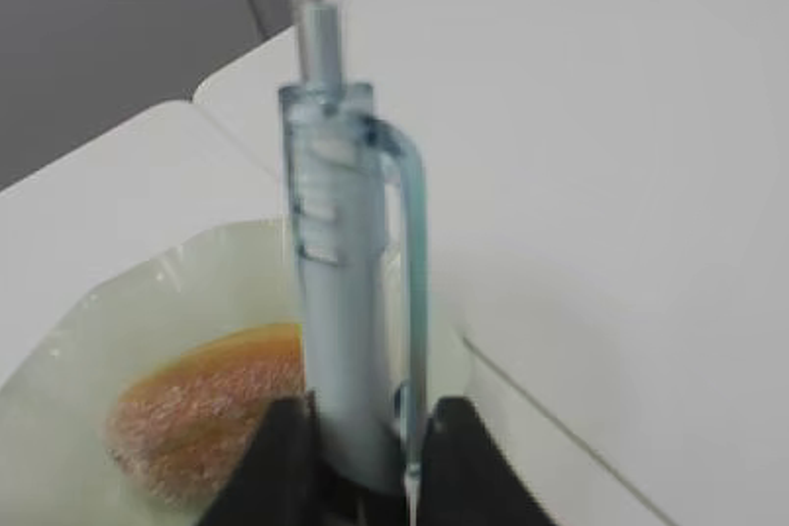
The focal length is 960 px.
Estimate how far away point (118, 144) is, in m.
0.711
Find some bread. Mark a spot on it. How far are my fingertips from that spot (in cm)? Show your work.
Where the fingertips would meet: pixel (364, 425), depth ≈ 12.1 cm
Bread: pixel (183, 422), depth ≈ 39.6 cm
Forward = object depth - fingertip depth = 39.6 - 12.1 = 27.5 cm
Right of the fingertips ≈ -7.7 cm
Down from the fingertips ≈ 5.6 cm
Straight-line distance = sqrt(forward^2 + right^2 + down^2) = sqrt(27.5^2 + (-7.7)^2 + 5.6^2) = 29.1 cm
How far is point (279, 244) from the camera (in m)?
0.487
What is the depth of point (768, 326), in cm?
42.3
